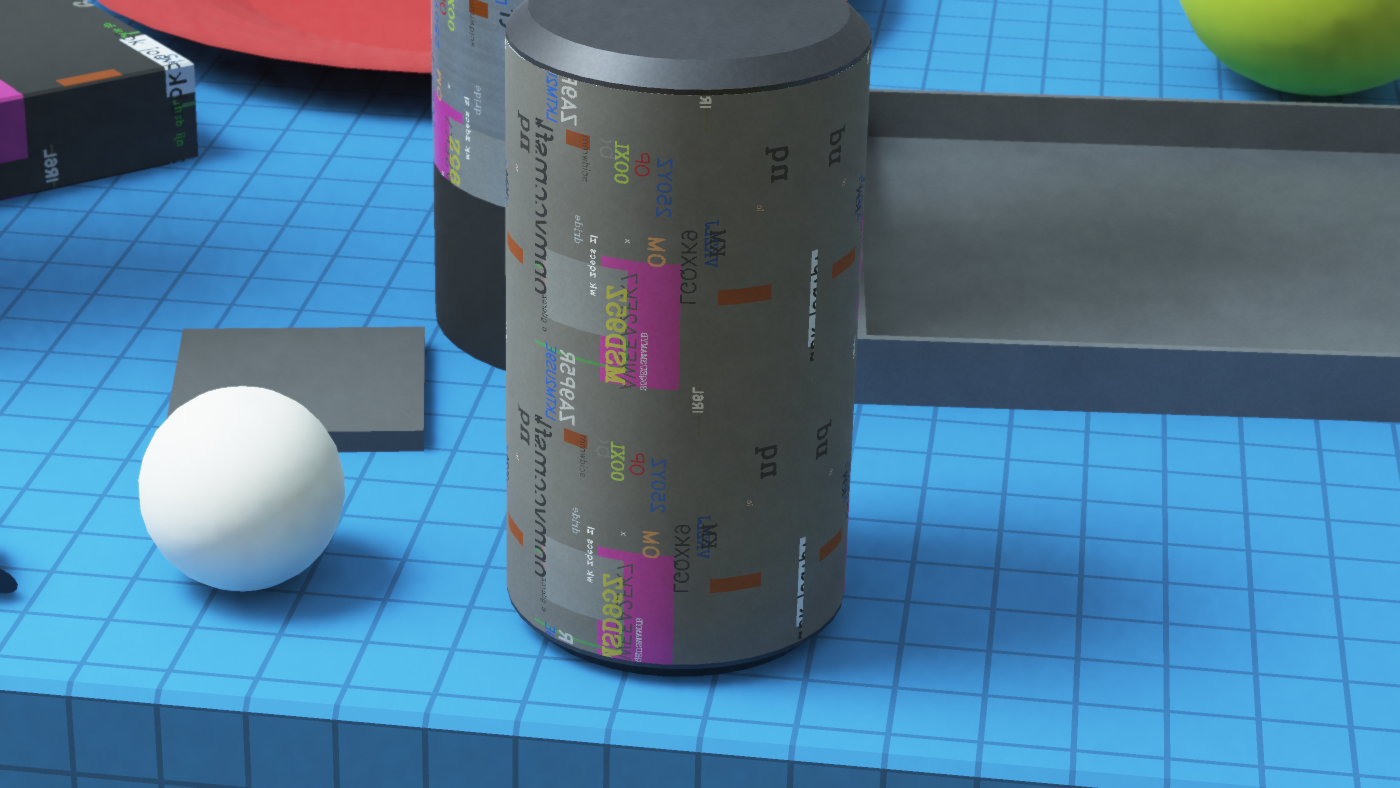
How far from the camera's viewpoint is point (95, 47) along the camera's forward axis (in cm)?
82.4

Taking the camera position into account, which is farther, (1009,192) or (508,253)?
(1009,192)

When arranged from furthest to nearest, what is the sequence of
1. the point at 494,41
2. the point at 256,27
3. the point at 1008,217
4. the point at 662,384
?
1. the point at 256,27
2. the point at 1008,217
3. the point at 494,41
4. the point at 662,384

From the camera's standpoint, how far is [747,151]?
541 mm

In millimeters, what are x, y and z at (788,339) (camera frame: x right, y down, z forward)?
(16, -10, 561)

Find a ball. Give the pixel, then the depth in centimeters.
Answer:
[241,488], 59.1 centimeters

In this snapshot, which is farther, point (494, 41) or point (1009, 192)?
point (1009, 192)

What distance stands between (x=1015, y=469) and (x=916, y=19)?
30.6 cm

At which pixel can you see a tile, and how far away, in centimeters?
(320, 375), 69.4 centimeters

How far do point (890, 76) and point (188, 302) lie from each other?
0.247m

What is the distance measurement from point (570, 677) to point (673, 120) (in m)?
0.114

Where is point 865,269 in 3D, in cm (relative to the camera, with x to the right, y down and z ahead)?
(4.0, -3.0, 76.2)

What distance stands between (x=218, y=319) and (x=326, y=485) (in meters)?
0.143

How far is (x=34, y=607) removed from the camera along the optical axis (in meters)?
0.606

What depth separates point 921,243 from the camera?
0.778 m

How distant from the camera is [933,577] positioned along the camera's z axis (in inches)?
24.65

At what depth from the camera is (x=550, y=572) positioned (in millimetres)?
585

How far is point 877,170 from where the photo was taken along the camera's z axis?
82.3 cm

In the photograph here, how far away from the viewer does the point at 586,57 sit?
54.1cm
